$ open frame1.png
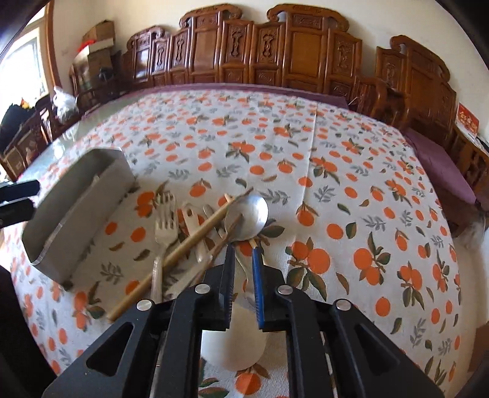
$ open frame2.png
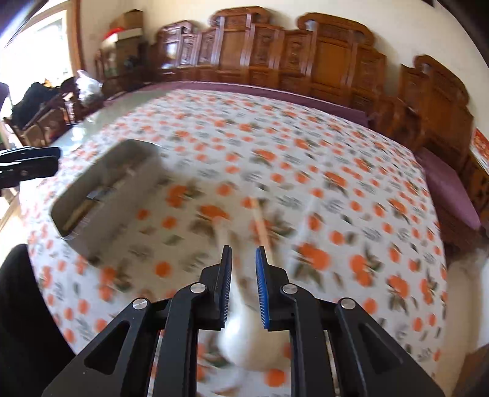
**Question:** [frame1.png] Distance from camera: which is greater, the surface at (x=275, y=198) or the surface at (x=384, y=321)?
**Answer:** My answer is the surface at (x=275, y=198).

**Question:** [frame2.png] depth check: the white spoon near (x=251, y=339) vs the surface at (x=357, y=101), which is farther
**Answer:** The surface at (x=357, y=101) sits farther back.

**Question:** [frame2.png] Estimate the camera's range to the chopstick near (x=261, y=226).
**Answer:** The depth is 23.9 centimetres.

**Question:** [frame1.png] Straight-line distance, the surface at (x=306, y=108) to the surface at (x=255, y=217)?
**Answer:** 41.2 centimetres or so.

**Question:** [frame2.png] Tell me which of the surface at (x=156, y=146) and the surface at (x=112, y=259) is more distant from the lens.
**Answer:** The more distant is the surface at (x=156, y=146).

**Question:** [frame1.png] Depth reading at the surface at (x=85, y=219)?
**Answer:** The depth is 17.2 centimetres.

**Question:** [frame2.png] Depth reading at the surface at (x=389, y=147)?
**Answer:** The depth is 42.7 centimetres.

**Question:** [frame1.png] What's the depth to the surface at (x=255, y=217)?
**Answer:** 19.1 centimetres or so.

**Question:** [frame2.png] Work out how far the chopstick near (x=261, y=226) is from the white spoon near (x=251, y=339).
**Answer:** roughly 14.0 centimetres

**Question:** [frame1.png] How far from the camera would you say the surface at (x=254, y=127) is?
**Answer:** Its depth is about 35.4 centimetres.

